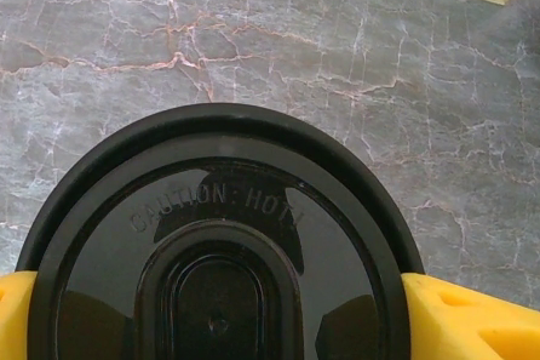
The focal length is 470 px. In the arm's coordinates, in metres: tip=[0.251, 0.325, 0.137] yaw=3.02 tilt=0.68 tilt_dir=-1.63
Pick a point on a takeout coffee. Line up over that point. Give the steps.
Takeout coffee: pixel (218, 235)
Where the gripper would land: (224, 299)
Error right in the image ~ -0.001 m
Error up in the image ~ 0.013 m
Image right, in the arm's axes = (cos(yaw), sin(yaw)) = (cos(3.02), sin(3.02)) = (-0.993, 0.121)
Image up, in the arm's axes = (-sin(yaw), cos(yaw)) = (-0.121, -0.993)
Move = error right * image right + error up * image up = -0.001 * (-0.993, 0.121) + 0.013 * (-0.121, -0.993) = (-0.001, -0.013) m
Goal = tip + move = (0.251, 0.325) + (-0.001, -0.013) = (0.250, 0.312) m
Distance to move = sqrt((-0.001)**2 + (-0.013)**2) = 0.013 m
Already lined up (within 0.02 m)? 0.013 < 0.02, so yes
